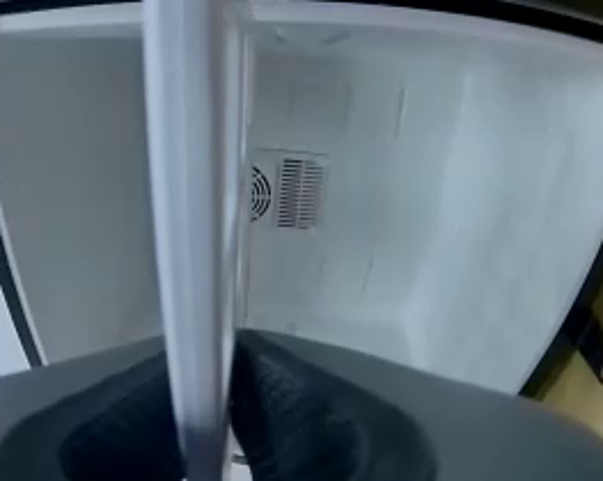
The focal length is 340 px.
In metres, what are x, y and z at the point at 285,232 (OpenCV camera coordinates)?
(-0.019, -0.009, 0.437)

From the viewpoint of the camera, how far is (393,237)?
0.433m

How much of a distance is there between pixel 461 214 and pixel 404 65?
0.533 ft

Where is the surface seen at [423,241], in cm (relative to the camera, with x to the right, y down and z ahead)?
(14.8, 0.4, 43.5)

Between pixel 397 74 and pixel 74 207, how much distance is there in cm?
35.1

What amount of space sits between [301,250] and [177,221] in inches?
15.28

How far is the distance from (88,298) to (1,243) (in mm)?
134

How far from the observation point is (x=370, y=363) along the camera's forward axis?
0.092 m

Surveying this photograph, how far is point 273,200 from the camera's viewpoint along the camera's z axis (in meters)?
0.416

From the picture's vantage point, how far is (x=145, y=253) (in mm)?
449

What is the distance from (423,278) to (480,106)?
22.5 cm

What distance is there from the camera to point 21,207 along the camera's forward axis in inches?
8.57

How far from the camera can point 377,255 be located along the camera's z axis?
1.469ft

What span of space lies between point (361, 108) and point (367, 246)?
0.554 feet

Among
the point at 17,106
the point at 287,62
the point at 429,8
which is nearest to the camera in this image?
the point at 429,8

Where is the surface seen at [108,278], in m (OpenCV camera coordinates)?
(-0.219, 0.053, 0.369)

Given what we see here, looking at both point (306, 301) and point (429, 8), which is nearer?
point (429, 8)

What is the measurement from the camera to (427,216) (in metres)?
0.416

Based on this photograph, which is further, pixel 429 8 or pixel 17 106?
pixel 17 106

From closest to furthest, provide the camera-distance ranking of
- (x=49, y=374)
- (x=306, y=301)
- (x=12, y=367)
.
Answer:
(x=49, y=374), (x=306, y=301), (x=12, y=367)

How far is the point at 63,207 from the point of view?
0.265 m

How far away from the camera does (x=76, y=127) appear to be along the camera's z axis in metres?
0.253

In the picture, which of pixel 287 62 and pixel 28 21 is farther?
pixel 287 62
